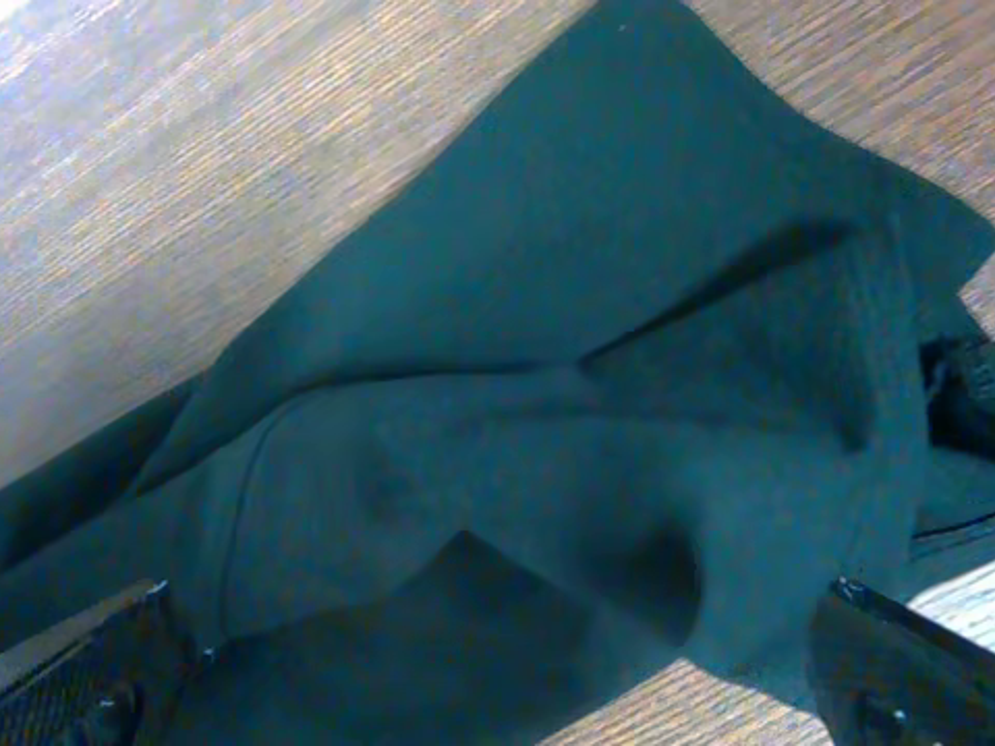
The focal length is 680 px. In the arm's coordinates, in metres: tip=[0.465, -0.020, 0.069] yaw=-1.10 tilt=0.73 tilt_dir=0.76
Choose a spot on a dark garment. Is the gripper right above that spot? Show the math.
Dark garment: pixel (629, 400)
Where the gripper would land: (570, 592)
Offset right in the image: about 0.016 m
Offset up in the image: about 0.046 m
Image right, in the arm's axes = (cos(yaw), sin(yaw)) = (cos(-1.10), sin(-1.10)) = (0.454, -0.891)
Image up, in the arm's axes = (-sin(yaw), cos(yaw)) = (0.891, 0.454)
Move = offset right * image right + offset up * image up = 0.016 * (0.454, -0.891) + 0.046 * (0.891, 0.454) = (0.048, 0.007) m
Goal = tip + move = (0.465, -0.020) + (0.048, 0.007) = (0.513, -0.013) m
Length of the move = sqrt(0.048^2 + 0.007^2) = 0.049 m
Lined up (within 0.02 m)? 0.049 >= 0.02, so no
